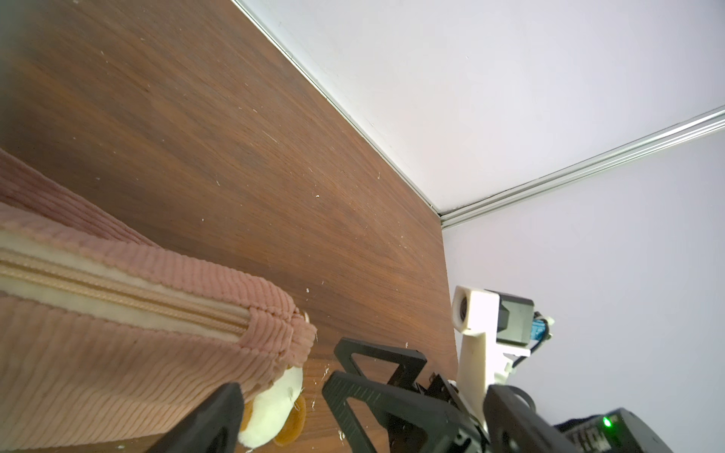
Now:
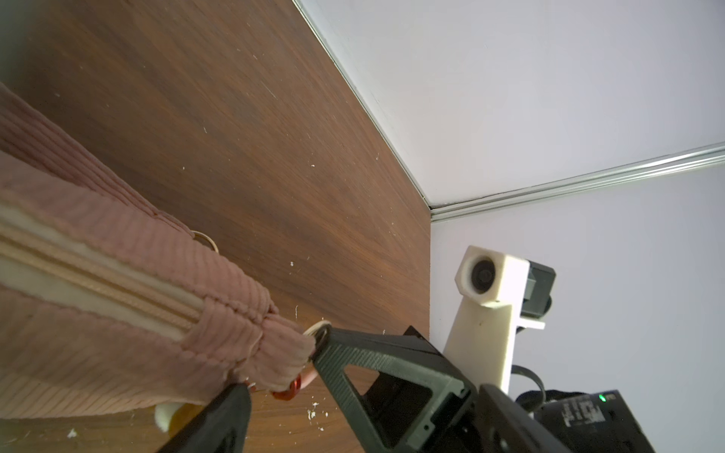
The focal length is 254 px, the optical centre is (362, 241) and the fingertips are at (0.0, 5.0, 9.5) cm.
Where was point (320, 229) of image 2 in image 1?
[330, 253]
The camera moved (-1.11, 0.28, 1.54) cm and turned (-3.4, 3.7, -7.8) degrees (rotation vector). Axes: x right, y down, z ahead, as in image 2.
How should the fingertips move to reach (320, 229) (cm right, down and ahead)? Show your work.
Same point in image 1: (330, 253)
Lens distortion: small
Without the rotation = (330, 253) rotated by (3.4, -3.7, 7.8) degrees = (313, 232)
Disparity in x = 313 - 320 = -7 px, too small to triangulate
Estimated depth ≈ 34.5 cm
Right of the camera = (x - centre x) × depth / focal length = (320 - 362) × 34.5 / 254 = -5.7 cm
Down from the camera = (y - centre y) × depth / focal length = (229 - 241) × 34.5 / 254 = -1.6 cm
From the fingertips = (right, down, depth) - fingertips = (-5.7, -1.6, 34.5) - (0.0, 5.0, 9.5) = (-5.7, -6.6, 25.0) cm
If I closed now, would that point be between the fingertips? no
